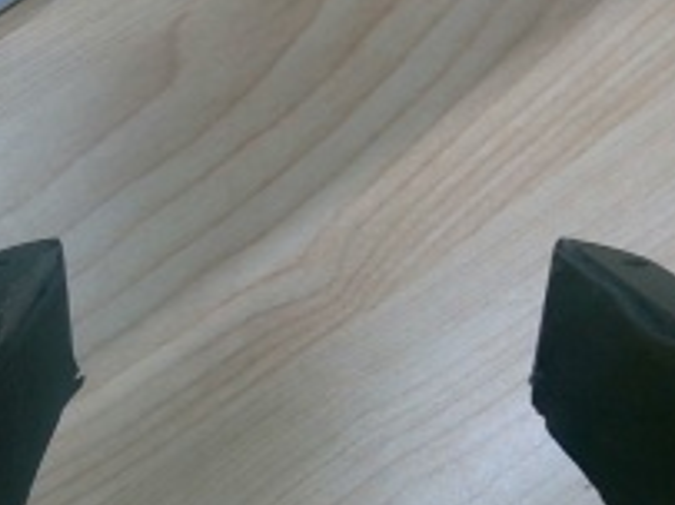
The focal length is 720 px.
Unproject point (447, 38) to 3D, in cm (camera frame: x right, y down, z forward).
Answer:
(2.7, -5.4, 19.1)

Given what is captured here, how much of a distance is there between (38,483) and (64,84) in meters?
0.093

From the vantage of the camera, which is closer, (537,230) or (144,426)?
(144,426)

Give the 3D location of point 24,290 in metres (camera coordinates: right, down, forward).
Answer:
(-0.041, 0.005, 0.091)

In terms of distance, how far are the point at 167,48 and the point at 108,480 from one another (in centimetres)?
10.3

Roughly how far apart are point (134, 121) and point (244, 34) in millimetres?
35

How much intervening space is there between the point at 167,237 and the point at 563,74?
0.356 ft

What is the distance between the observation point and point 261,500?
0.157m

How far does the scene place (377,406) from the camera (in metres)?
0.166

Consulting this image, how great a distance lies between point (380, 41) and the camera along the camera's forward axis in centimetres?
18.7

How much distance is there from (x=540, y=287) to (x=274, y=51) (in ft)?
0.285

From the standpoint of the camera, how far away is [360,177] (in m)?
0.178

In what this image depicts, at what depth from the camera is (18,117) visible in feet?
0.546

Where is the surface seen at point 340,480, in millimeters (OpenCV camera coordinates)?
(1, 52, 161)

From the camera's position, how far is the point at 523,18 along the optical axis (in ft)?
0.643

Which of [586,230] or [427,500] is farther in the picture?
[586,230]

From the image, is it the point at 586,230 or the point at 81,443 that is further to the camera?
the point at 586,230

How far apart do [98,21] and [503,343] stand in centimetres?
12.5

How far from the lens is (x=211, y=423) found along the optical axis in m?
0.158

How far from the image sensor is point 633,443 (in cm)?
8.9

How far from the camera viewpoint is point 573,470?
0.561 ft
